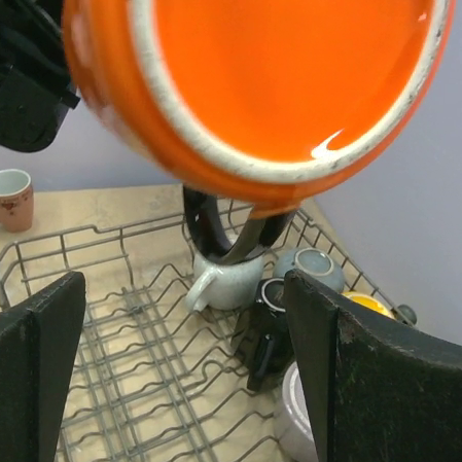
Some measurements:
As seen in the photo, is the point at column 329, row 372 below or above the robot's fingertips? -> Below.
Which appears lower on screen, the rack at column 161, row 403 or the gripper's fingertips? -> The rack at column 161, row 403.
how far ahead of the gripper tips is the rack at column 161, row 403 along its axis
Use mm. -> Approx. 60 millimetres.
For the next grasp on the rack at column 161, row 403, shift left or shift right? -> Left.
